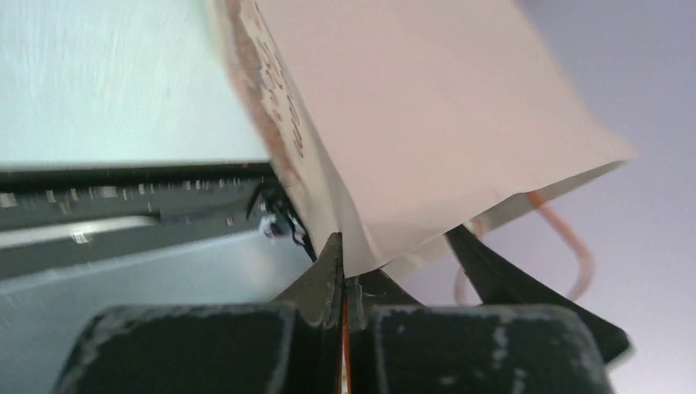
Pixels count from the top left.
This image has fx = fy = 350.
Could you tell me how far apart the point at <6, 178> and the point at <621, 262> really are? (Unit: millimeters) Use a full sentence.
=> The straight-line distance between the point at <6, 178> and the point at <621, 262> is 820 millimeters.
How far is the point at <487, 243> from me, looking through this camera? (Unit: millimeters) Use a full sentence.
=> The z-distance from the camera to the point at <487, 243> is 728 millimeters.
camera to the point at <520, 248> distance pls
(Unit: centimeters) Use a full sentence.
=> From the viewpoint of this photo, the point at <520, 248> is 69.0 centimeters away.
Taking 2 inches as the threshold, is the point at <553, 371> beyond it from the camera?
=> No
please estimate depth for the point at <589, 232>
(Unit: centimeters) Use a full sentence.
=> The camera is separated from the point at <589, 232> by 61.5 centimeters.
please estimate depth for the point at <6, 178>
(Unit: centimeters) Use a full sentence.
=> Relative to the camera, the point at <6, 178> sits at a depth of 30.3 centimeters.
